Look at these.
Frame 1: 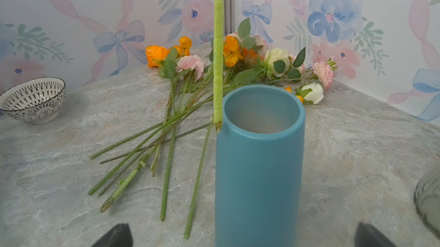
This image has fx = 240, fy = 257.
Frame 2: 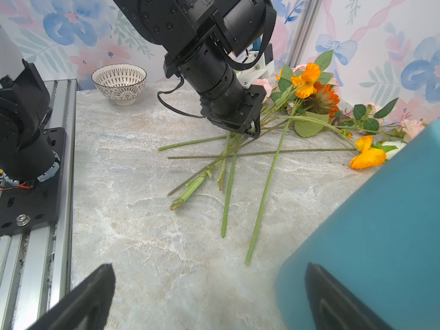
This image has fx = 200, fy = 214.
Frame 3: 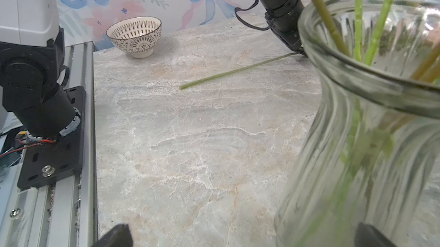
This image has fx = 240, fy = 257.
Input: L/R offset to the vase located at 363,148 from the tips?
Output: Estimate: 2.4 inches right.
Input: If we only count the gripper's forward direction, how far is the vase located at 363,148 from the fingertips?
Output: Roughly 1.3 inches ahead of the tips.
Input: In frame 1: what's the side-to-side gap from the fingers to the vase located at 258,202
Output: Roughly 0.6 inches right.
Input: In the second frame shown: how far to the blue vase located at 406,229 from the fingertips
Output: It measures 4.2 inches.
